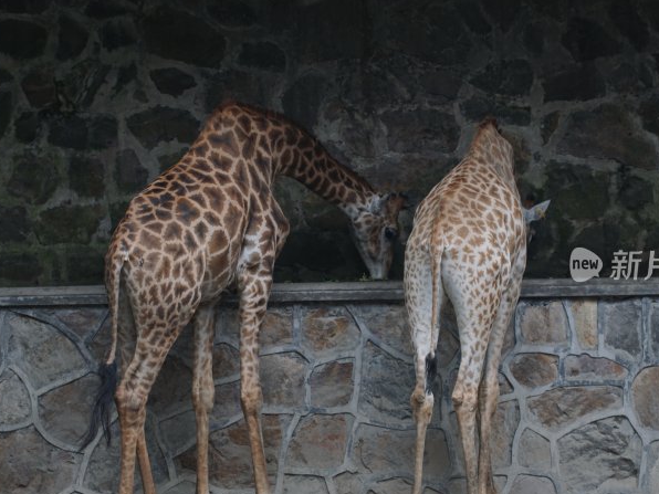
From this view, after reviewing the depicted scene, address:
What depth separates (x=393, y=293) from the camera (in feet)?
46.9

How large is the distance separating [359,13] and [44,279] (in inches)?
95.9

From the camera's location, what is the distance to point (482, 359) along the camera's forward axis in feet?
43.3

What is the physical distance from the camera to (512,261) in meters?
13.6

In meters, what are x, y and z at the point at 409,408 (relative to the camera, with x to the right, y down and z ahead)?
(0.40, 0.81, 14.33)

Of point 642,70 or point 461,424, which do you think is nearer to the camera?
point 461,424

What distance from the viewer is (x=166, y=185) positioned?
13.6 meters

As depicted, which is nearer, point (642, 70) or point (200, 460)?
point (200, 460)

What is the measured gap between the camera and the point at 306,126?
1683cm

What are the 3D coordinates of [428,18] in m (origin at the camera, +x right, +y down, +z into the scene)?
(0.59, -1.36, 16.87)

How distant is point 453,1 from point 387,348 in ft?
10.6

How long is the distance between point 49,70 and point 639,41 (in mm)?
3495

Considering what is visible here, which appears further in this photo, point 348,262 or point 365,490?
point 348,262

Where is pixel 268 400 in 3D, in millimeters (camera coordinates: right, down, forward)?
(-310, 776, 14360)

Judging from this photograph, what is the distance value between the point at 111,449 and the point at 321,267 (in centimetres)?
284

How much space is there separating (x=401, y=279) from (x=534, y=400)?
2077 mm

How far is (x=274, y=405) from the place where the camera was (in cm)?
1436

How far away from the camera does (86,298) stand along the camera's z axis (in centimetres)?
1429

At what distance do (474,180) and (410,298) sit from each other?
3.13 feet

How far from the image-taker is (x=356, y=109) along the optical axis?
16.9 m

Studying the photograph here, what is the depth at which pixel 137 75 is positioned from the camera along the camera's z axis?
661 inches
